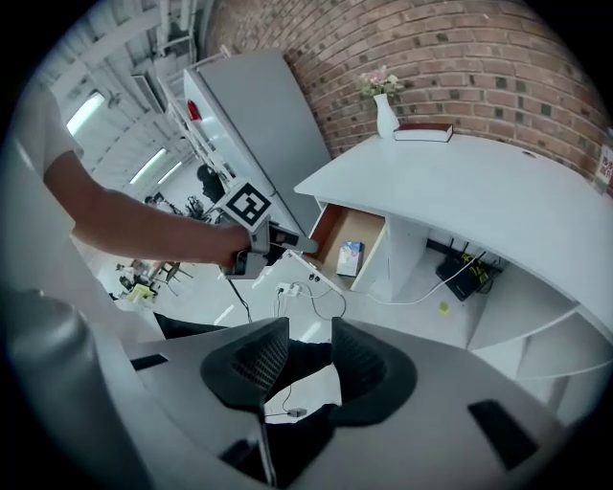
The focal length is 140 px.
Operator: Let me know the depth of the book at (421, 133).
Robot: ~0.399 m
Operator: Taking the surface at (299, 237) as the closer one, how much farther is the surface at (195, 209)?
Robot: ~5.058 m
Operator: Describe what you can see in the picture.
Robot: Beyond your black gripper fingers, a person's arm wearing a device with a square black-and-white marker reaches toward an open drawer with a small box inside, in a white desk that has a vase of flowers on top and stands by a brick wall.
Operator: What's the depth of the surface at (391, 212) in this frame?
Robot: ~0.274 m
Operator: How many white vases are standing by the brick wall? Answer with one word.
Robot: One
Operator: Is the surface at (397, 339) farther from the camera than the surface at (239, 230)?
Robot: no
